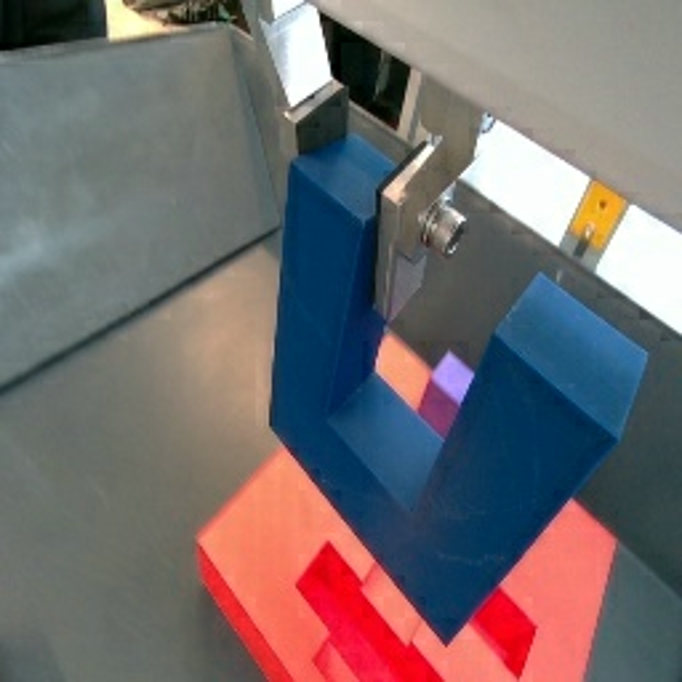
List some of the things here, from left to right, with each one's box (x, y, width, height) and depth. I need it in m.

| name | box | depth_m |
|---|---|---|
| red block with slots | [197, 336, 418, 346] | 0.278 |
| purple block | [418, 352, 56, 85] | 0.320 |

